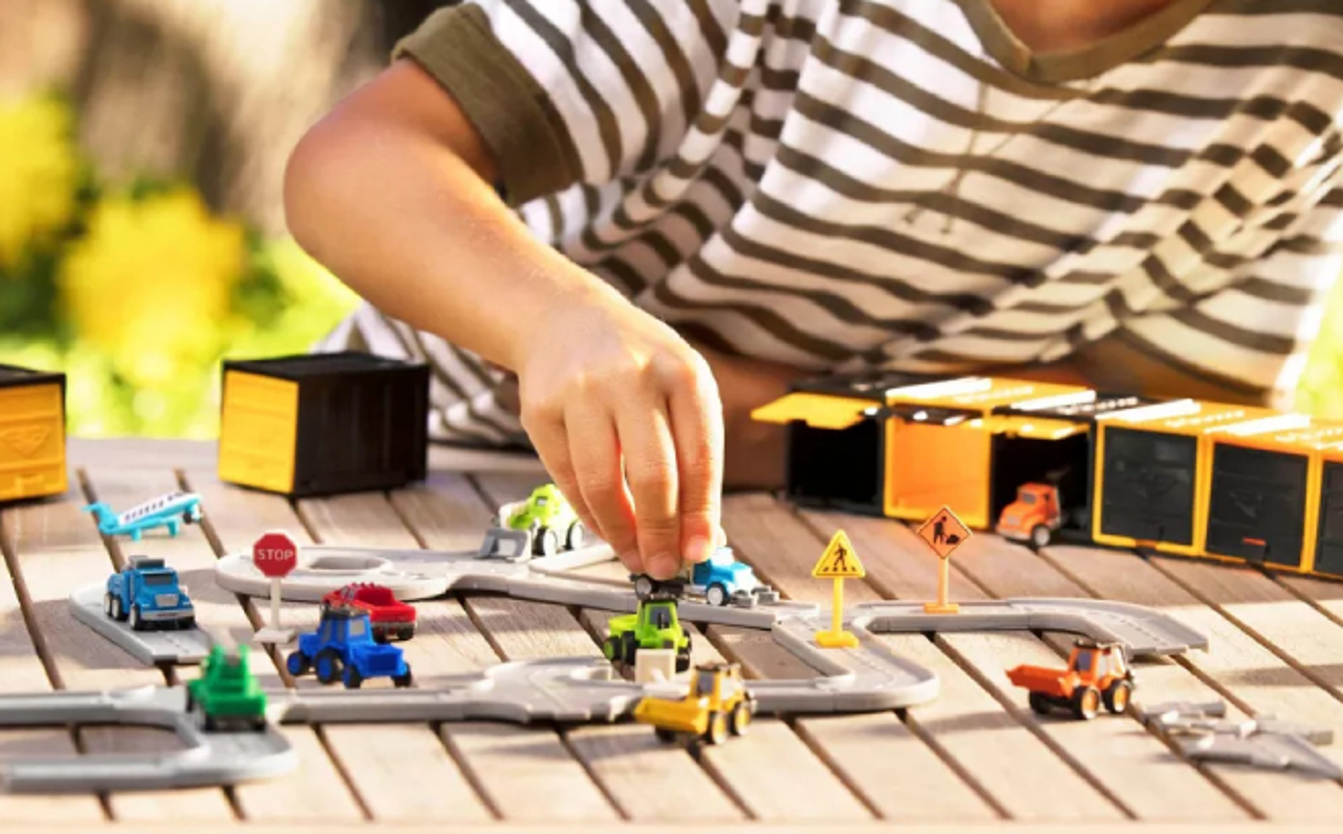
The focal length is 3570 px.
Can you estimate how far the orange toy truck located at (x=1081, y=682) is from the white toy airplane located at (x=149, y=515) in feet? Format: JSON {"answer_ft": 1.4}
distance camera the orange toy truck located at (x=1081, y=682)
(in feet) Format: JSON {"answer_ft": 4.1}
What's the z-distance of the white toy airplane from the camera in feet? Format: JSON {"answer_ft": 4.8}
